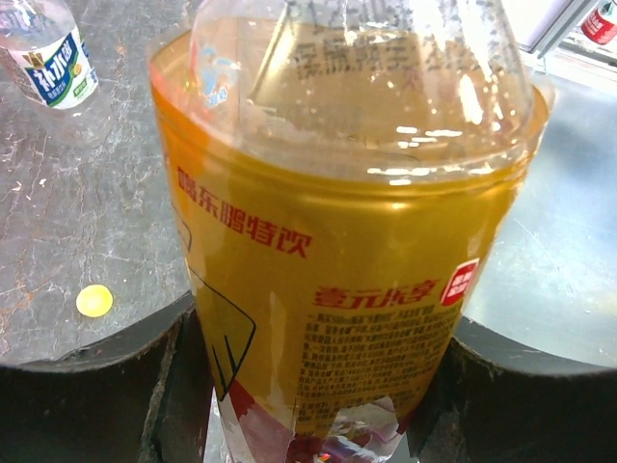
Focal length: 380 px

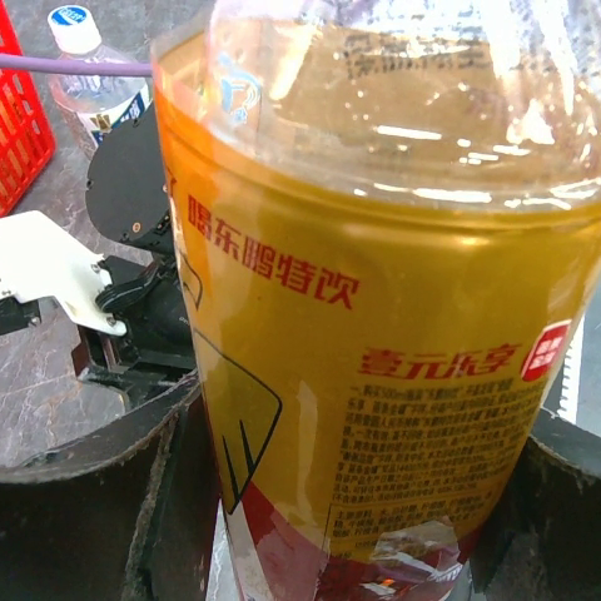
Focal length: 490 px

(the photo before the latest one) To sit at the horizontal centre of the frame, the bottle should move right.
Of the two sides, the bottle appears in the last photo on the right.
